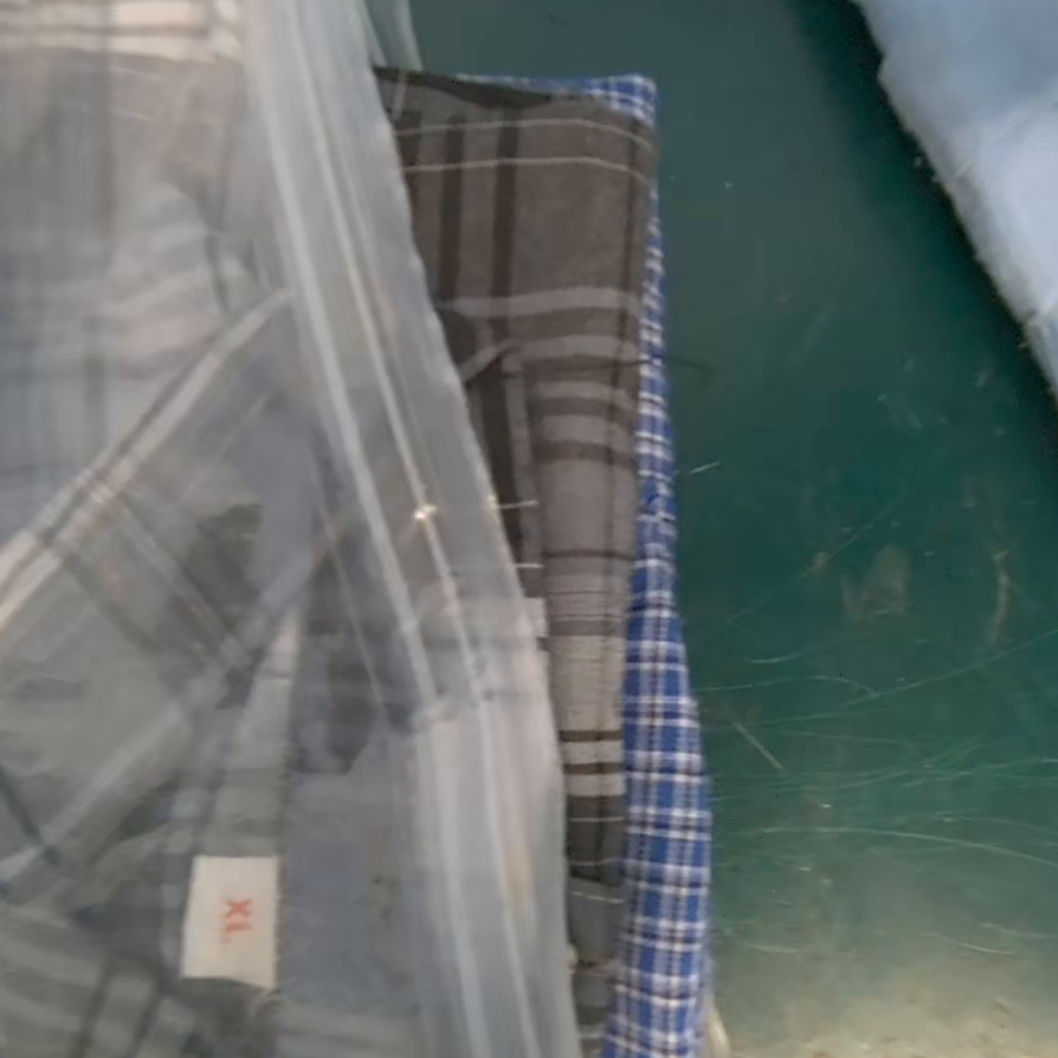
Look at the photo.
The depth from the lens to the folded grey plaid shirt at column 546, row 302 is 14.2 cm.
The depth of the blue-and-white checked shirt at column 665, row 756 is 14.9 cm.
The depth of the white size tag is 13.5 cm.
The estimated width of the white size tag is 1.6 cm.
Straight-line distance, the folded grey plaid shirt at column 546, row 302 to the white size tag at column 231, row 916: 11.4 cm.
